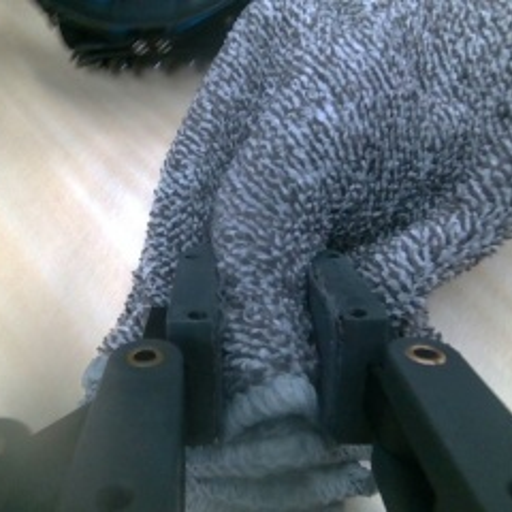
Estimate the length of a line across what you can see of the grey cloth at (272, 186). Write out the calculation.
Actual span ≈ 6.0 cm
Endpoints: (180, 129), (433, 287)
Apparent span = √((433 − 180)² + (287 − 129)²) = 298 px
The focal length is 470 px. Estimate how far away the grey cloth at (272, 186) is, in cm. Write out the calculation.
Distance from the camera = focal length × actual span ÷ apparent span = 470 × 6.0 ÷ 298 = 9.5 cm
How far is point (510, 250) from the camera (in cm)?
12.6
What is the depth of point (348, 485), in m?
0.085
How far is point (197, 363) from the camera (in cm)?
7.0
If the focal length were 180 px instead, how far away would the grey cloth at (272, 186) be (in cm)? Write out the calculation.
Distance from the camera = focal length × actual span ÷ apparent span = 180 × 6.0 ÷ 298 = 3.6 cm
